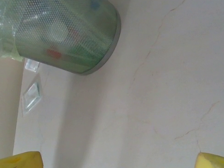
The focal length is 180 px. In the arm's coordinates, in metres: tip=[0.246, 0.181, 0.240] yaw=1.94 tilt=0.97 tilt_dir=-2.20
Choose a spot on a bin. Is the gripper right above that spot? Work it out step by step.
Bin: pixel (62, 37)
Spot straight below the gripper: (214, 155)
Offset right in the picture ≈ -0.216 m
Offset up in the picture ≈ 0.221 m
Picture right, in the arm's axes = (cos(yaw), sin(yaw)) = (cos(1.94), sin(1.94)) = (-0.361, 0.933)
Picture up, in the arm's axes = (-sin(yaw), cos(yaw)) = (-0.933, -0.361)
Move = offset right * picture right + offset up * picture up = -0.216 * (-0.361, 0.933) + 0.221 * (-0.933, -0.361) = (-0.128, -0.281) m
Target = tip + move = (0.246, 0.181) + (-0.128, -0.281) = (0.118, -0.100) m
Distance to move = sqrt((-0.128)^2 + (-0.281)^2) = 0.309 m
Lined up (within 0.02 m)? 0.309 >= 0.02, so no
